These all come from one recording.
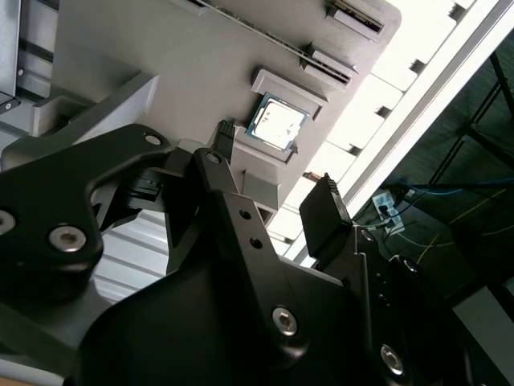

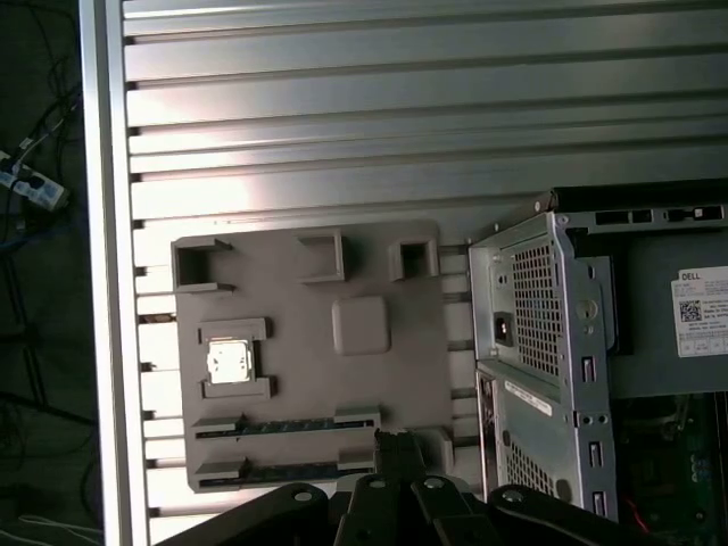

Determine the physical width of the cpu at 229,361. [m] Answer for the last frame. The real width of the cpu at 229,361 is roughly 0.035 m.
